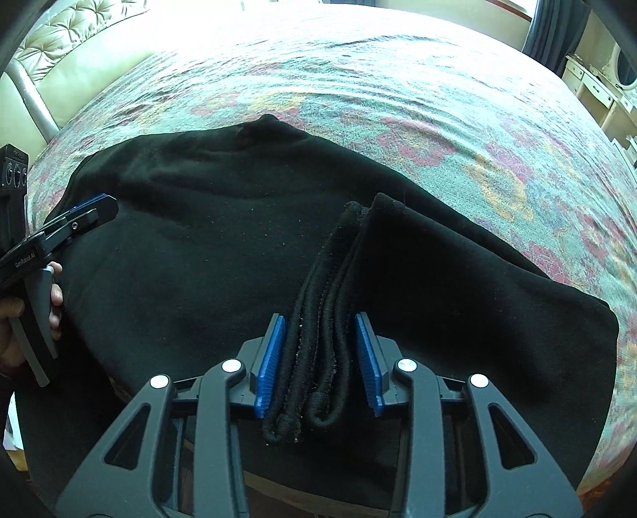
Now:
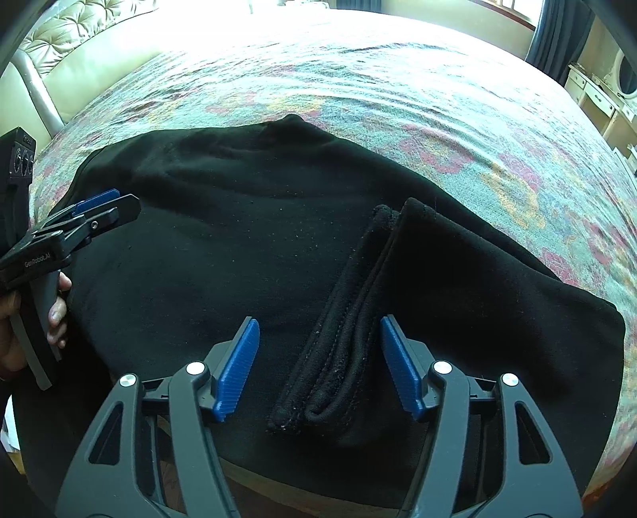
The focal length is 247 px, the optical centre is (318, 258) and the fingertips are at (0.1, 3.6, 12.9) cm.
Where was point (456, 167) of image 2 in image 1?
[436, 159]
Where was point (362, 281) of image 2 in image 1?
[331, 278]
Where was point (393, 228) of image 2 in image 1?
[362, 224]
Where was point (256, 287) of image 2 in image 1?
[226, 283]
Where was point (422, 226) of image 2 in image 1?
[391, 222]
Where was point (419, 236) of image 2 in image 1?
[388, 231]
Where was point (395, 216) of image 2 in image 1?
[364, 212]
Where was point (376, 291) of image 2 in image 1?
[347, 288]
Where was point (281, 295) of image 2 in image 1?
[248, 291]
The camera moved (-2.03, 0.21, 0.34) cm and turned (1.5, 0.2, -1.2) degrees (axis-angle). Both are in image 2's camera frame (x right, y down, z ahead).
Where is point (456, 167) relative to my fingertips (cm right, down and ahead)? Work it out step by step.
Same point in image 1: (436, 159)
Lens distortion: too large to triangulate
Depth: about 19.5 cm
Right of the camera: about 13.1 cm
Down from the camera: about -8.6 cm
Offset = (right, down, depth) - fingertips = (13.1, -8.6, 19.5) - (0.1, 3.6, 12.9) = (13.0, -12.2, 6.6) cm
Would closing now pinch that exact spot? no
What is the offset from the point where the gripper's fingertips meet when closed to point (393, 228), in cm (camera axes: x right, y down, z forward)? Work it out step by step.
Same point in image 1: (362, 224)
Lens distortion: too large to triangulate
Depth: about 13.0 cm
Right of the camera: about 4.2 cm
Down from the camera: about -1.6 cm
Offset = (right, down, depth) - fingertips = (4.2, -1.6, 13.0) - (0.1, 3.6, 12.9) = (4.1, -5.2, 0.1) cm
Would closing now pinch that exact spot? no
